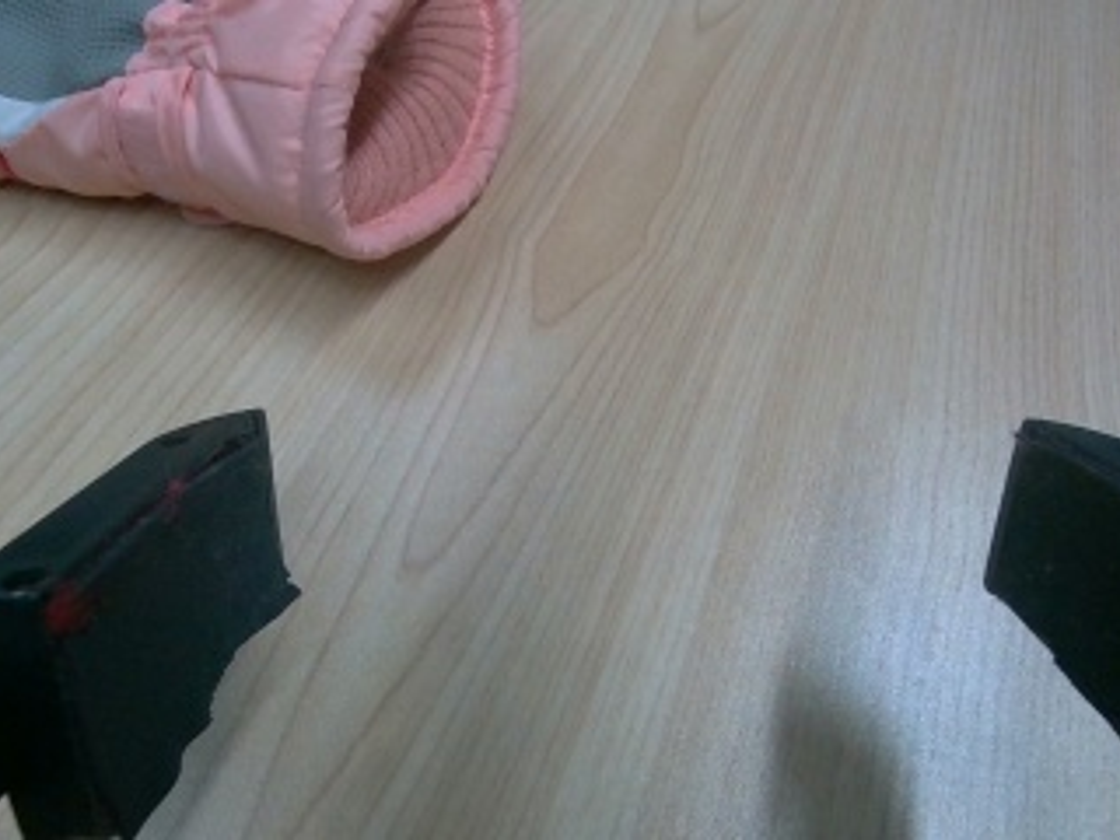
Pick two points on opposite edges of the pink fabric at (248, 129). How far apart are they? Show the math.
Actual span ~ 10.4 cm
Edge pixels: (36, 129), (505, 129)
Span in pixels = 505 - 36 = 469 px
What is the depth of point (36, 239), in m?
0.177
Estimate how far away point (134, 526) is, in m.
0.068
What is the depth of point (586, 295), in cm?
16.4
